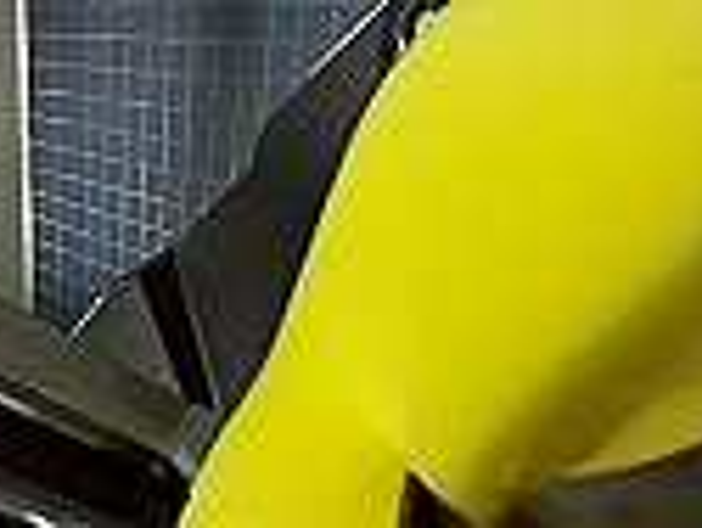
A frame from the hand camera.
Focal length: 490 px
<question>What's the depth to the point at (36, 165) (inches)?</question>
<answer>41.4 in</answer>
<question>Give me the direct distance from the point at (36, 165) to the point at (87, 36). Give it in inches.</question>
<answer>12.3 in</answer>
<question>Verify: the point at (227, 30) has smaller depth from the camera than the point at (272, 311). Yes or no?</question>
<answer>no</answer>
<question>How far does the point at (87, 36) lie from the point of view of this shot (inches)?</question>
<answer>35.6 in</answer>
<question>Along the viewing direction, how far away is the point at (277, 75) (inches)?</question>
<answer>27.5 in</answer>
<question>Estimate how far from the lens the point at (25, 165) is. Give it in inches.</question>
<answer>42.3 in</answer>
